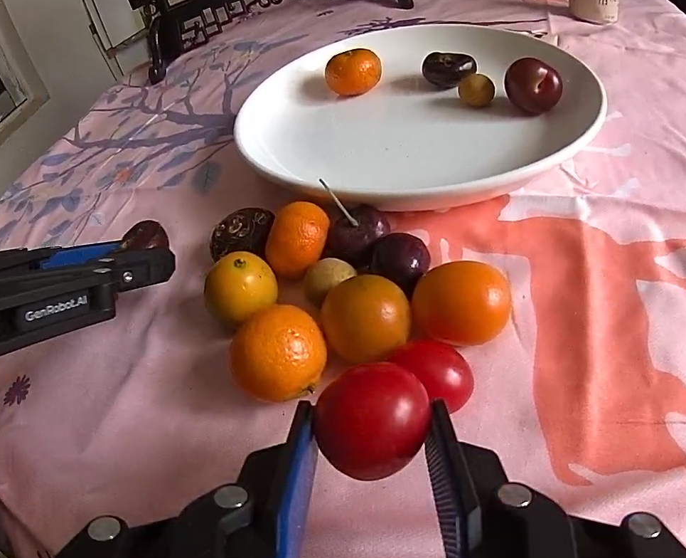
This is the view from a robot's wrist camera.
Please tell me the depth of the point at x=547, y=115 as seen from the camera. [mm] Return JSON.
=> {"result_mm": 262}
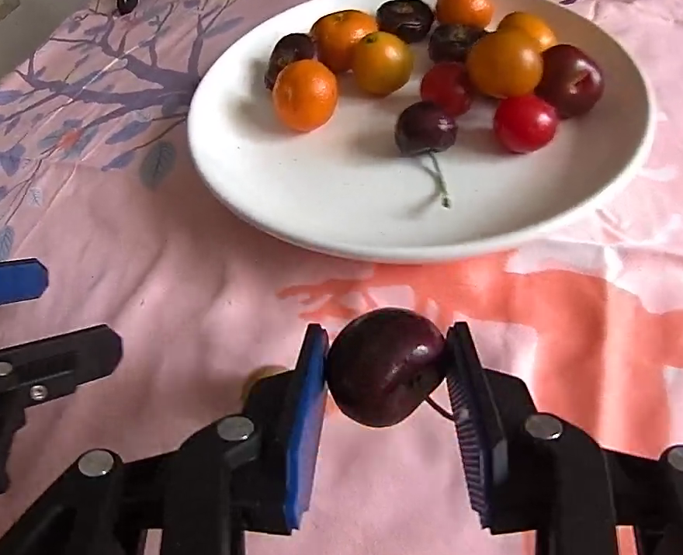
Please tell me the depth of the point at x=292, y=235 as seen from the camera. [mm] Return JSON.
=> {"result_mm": 181}
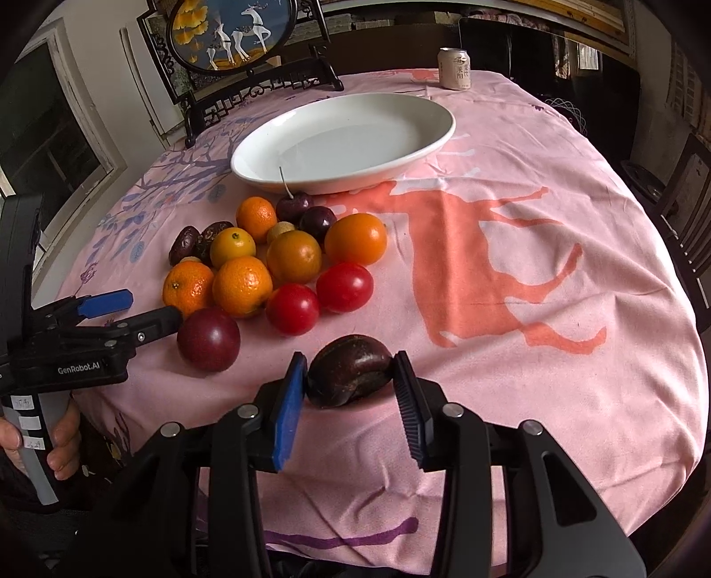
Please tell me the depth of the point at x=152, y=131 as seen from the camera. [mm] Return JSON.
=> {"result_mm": 1027}
